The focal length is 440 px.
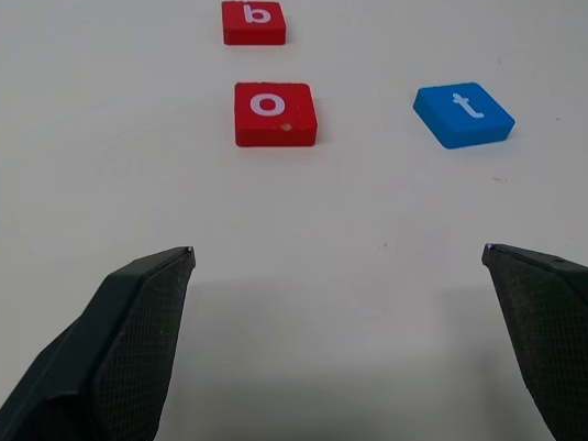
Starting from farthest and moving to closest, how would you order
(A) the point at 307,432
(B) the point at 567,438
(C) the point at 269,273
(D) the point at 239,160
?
(D) the point at 239,160, (C) the point at 269,273, (A) the point at 307,432, (B) the point at 567,438

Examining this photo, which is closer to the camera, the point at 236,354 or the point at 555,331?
the point at 555,331

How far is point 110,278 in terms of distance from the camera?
0.076 meters

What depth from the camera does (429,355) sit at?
12.1cm

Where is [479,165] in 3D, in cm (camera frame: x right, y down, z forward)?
(7.8, -2.3, 18.2)

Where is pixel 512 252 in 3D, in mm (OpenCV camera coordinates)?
(47, 7, 93)

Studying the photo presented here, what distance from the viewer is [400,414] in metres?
0.111

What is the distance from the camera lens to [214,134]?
18.2 centimetres

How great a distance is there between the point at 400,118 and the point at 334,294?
0.338 ft

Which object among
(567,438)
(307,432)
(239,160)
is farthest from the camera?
(239,160)

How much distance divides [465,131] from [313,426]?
0.131m

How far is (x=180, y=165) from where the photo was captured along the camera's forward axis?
0.169 m

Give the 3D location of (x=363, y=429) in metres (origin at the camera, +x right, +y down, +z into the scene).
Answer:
(0.017, 0.053, 0.109)

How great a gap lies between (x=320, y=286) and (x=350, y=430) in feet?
0.138

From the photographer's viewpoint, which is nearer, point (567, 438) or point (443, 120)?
point (567, 438)

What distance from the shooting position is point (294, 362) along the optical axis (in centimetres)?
11.8

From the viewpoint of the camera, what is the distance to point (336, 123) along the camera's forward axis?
0.194 meters

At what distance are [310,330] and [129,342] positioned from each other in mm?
66

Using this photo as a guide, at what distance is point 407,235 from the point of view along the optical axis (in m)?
0.152

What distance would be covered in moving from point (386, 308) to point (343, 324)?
0.015 metres

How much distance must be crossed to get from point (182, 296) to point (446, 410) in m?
0.073

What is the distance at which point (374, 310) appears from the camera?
0.130 metres

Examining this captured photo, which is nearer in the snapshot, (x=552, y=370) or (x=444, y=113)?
(x=552, y=370)
